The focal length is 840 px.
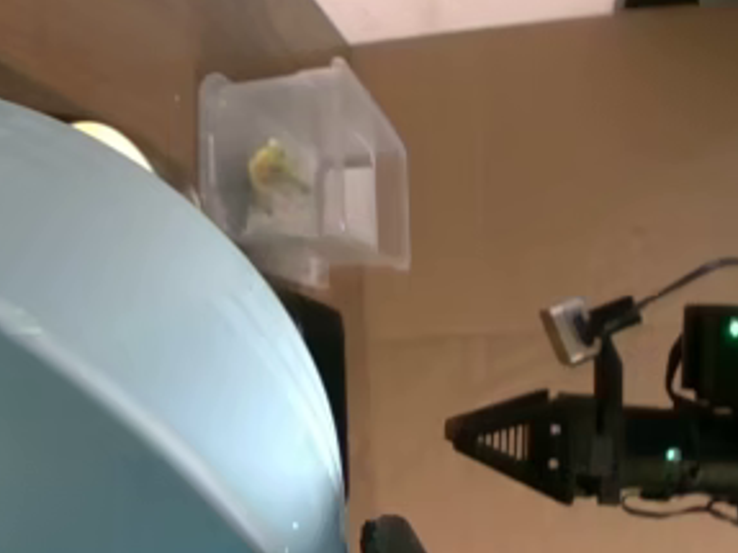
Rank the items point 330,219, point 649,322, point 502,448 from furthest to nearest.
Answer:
point 649,322, point 330,219, point 502,448

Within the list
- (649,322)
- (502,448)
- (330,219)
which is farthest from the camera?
(649,322)

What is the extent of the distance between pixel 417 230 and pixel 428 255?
38 millimetres

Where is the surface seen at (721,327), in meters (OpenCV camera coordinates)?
(0.220, 0.032, 0.532)

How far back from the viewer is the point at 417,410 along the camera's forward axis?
1131mm

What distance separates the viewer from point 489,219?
112.6 cm

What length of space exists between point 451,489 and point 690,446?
2.033 feet

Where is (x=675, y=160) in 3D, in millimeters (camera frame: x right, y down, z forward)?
(394, -150, 1092)

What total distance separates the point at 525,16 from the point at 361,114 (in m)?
0.516

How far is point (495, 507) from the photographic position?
110.6cm

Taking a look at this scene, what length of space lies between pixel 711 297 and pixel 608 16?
0.390 meters

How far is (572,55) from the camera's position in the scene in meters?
1.118

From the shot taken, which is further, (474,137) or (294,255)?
(474,137)

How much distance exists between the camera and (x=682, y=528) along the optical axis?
107.0cm

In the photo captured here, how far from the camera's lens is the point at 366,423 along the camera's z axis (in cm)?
112.1

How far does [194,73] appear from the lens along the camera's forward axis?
600 millimetres

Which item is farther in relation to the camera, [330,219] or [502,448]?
[330,219]

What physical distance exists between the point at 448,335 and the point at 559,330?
58.7 cm

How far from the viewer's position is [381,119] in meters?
0.747

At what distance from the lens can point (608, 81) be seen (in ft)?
3.640

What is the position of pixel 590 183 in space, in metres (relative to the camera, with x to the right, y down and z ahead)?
(0.288, -0.122, 1.107)

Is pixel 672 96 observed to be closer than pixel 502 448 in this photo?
No

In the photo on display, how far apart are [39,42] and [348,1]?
645 millimetres
